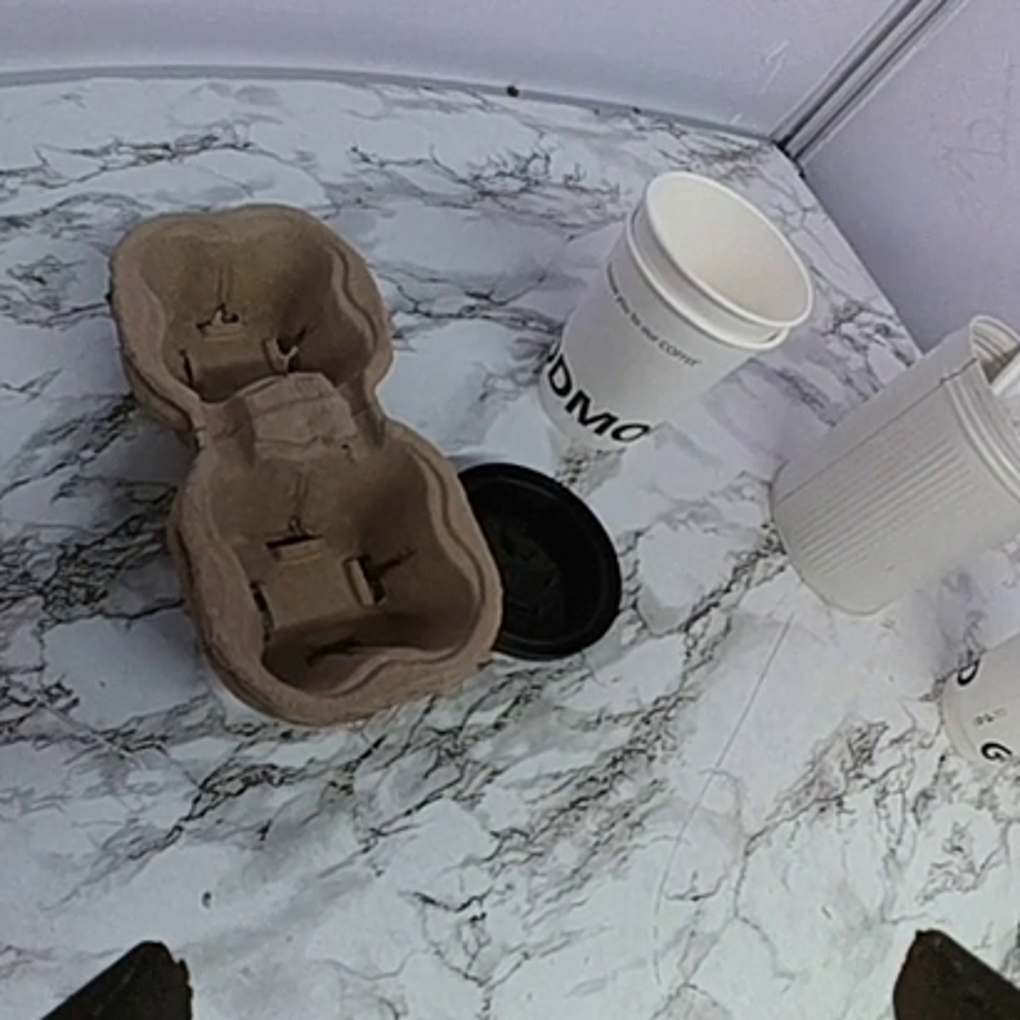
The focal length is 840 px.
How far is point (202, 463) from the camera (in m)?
0.26
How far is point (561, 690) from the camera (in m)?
0.35
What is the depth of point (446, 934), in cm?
28.5
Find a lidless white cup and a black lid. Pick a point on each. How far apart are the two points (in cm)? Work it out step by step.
Lidless white cup: at (702, 287), depth ≈ 30.9 cm
Black lid: at (553, 553), depth ≈ 37.8 cm
Offset across the image ≈ 11.7 cm
Depth offset = 37.8 - 30.9 = 6.9 cm
Total distance = sqrt(offset across the image^2 + depth offset^2) = sqrt(11.7^2 + 6.9^2) = 13.6 cm
